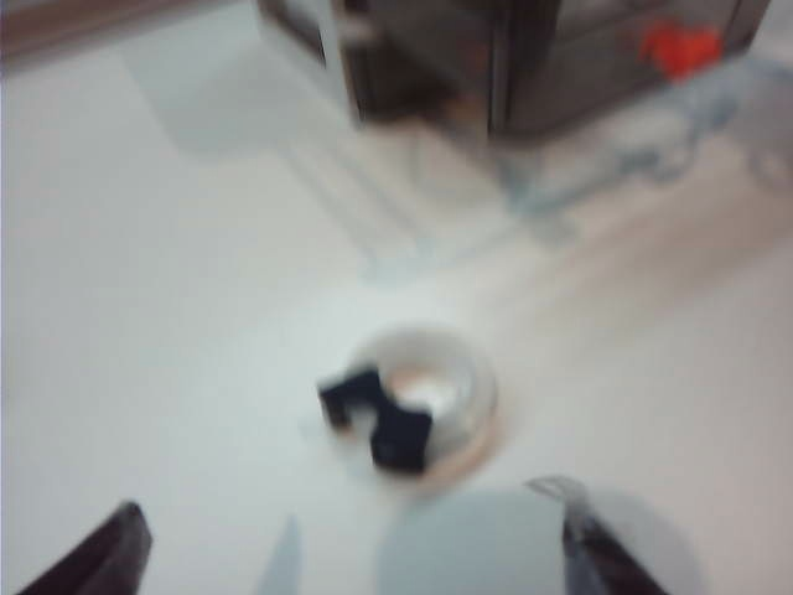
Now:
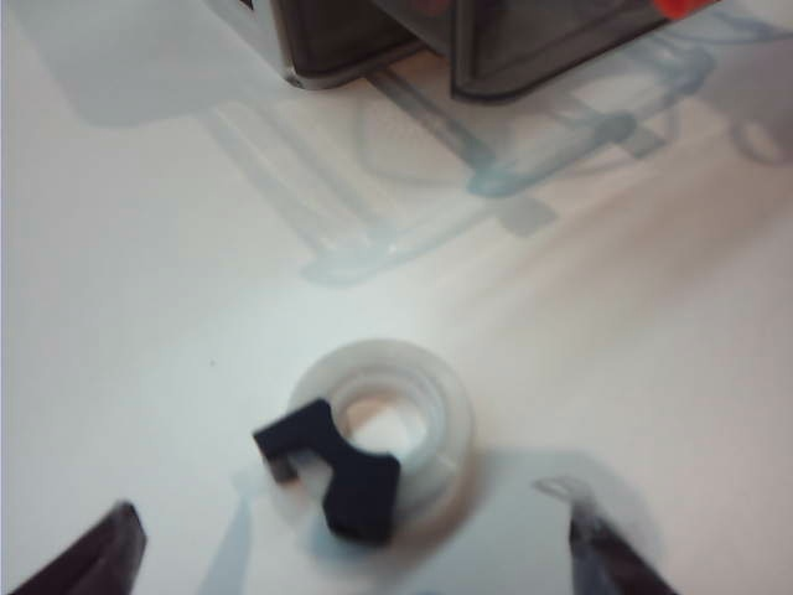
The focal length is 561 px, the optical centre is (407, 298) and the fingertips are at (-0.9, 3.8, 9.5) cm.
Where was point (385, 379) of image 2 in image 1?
[424, 352]
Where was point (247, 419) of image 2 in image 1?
[309, 378]
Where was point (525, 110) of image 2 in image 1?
[557, 145]
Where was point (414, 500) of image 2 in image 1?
[443, 442]
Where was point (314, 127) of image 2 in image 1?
[374, 157]
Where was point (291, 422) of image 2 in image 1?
[346, 377]
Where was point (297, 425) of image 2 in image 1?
[352, 379]
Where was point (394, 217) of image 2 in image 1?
[440, 232]
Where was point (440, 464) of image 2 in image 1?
[466, 418]
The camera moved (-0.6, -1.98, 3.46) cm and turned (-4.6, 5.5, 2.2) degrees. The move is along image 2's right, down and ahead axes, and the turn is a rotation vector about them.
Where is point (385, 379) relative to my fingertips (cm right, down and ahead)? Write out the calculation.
Same point in image 1: (424, 352)
Lens distortion: small
With the camera's turn undone = (424, 352) rotated by (4.6, -5.5, -2.2) degrees = (371, 307)
Shift in y = 307 − 379 = -72 px
Pixels from centre = 307 − 298 = 9 px
Depth = (focal length × move down − pixels from centre × move ahead) ÷ shift = (561 × (-1.98) − 9 × 3.46) ÷ (-72) = (-1110.78 − 31.14) ÷ (-72) = -1141.92 ÷ (-72) = 15.9 cm
Right of the camera = (x − centre x) × depth ÷ focal length = (385 − 407) × 15.9 ÷ 561 = -0.6 cm
Down from the camera = (y − centre y) × depth ÷ focal length = (379 − 298) × 15.9 ÷ 561 = 2.3 cm
Offset = (right, down, depth) − fingertips = (-0.6, 2.3, 15.9) − (-0.9, 3.8, 9.5) = (0.3, -1.5, 6.4) cm
Between the fingers? no
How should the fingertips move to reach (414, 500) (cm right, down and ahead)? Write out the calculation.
Same point in image 1: (443, 442)
Lens distortion: small
With the camera's turn undone = (443, 442) rotated by (4.6, -5.5, -2.2) degrees = (393, 394)
Shift in y = 394 − 500 = -106 px
Pixels from centre = 394 − 298 = 96 px
Depth = (focal length × move down − pixels from centre × move ahead) ÷ shift = (561 × (-1.98) − 96 × 3.46) ÷ (-106) = (-1110.78 − 332.16) ÷ (-106) = -1442.94 ÷ (-106) = 13.6 cm
Right of the camera = (x − centre x) × depth ÷ focal length = (414 − 407) × 13.6 ÷ 561 = 0.2 cm
Down from the camera = (y − centre y) × depth ÷ focal length = (500 − 298) × 13.6 ÷ 561 = 4.9 cm
Offset = (right, down, depth) − fingertips = (0.2, 4.9, 13.6) − (-0.9, 3.8, 9.5) = (1.1, 1.1, 4.1) cm
Between the fingers? no
